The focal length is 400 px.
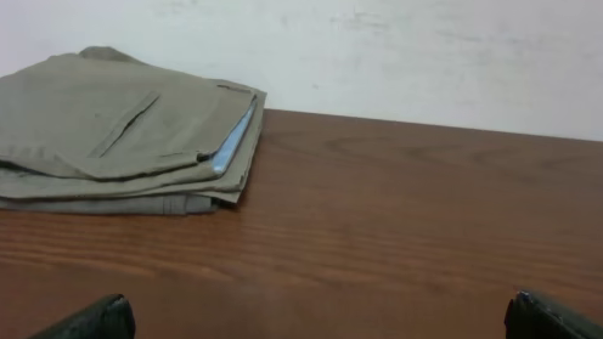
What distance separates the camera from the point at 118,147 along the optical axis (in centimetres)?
40.2

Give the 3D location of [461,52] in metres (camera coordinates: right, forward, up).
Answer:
(0.229, 0.555, 0.167)

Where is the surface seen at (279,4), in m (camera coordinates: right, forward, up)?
(-0.030, 0.531, 0.221)

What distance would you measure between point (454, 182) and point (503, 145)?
16.7 cm

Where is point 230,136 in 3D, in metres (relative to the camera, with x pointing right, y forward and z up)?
(-0.076, 0.428, 0.035)

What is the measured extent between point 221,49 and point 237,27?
3.9 centimetres

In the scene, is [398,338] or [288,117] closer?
[398,338]

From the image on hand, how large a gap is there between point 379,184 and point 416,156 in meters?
0.10

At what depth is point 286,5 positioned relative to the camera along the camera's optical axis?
53.1 centimetres

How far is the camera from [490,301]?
0.32 meters

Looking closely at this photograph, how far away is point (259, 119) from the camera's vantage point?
1.651 feet

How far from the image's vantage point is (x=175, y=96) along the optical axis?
1.583 ft

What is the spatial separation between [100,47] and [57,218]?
0.954 feet

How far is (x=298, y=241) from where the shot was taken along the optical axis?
36.2 centimetres

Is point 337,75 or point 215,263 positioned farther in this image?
point 337,75

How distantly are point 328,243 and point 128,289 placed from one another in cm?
16.8

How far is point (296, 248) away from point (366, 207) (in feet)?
0.33

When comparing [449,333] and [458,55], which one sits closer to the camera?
[449,333]

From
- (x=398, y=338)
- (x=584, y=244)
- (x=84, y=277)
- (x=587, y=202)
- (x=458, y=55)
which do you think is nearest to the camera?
(x=398, y=338)

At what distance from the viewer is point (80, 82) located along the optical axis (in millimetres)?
473

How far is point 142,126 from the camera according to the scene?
439 mm

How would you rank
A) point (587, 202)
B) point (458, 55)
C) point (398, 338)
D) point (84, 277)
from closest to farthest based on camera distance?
point (398, 338), point (84, 277), point (587, 202), point (458, 55)

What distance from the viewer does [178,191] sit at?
1.175 feet
